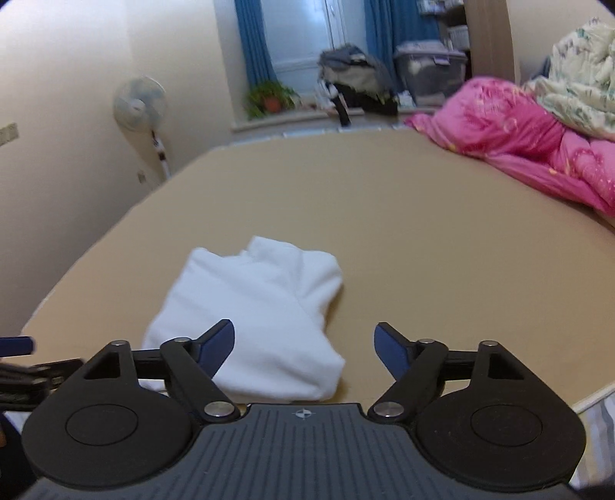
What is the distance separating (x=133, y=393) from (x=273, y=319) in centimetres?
30.0

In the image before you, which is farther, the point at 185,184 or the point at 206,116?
the point at 206,116

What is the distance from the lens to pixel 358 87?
198.5 cm

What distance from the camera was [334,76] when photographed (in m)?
1.985

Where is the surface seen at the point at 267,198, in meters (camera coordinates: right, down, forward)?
(-0.122, -0.182, 0.819)

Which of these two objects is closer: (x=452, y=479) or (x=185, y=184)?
(x=452, y=479)

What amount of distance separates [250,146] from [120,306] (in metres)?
1.237

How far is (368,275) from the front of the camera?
1.570 ft

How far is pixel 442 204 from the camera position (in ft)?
2.177

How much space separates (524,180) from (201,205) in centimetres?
105.2

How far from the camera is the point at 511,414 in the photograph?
49 millimetres

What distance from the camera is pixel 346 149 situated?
1.177m

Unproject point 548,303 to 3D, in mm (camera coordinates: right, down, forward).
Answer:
(387, 67, 353)

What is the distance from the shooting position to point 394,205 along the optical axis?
685 mm

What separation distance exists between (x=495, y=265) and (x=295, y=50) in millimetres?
2764

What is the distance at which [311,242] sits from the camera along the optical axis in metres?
0.592

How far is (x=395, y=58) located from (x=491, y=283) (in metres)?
2.446

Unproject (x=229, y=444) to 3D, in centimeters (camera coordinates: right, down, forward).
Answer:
(-1.6, 3.6, 4.8)

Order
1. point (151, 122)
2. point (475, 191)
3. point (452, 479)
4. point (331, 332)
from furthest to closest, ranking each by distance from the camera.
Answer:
point (151, 122) > point (475, 191) > point (331, 332) > point (452, 479)

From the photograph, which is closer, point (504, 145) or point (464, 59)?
point (504, 145)

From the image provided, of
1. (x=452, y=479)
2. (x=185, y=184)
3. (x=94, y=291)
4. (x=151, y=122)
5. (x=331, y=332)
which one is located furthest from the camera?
(x=151, y=122)

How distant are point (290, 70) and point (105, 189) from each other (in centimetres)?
194.5

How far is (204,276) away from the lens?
1.561 ft
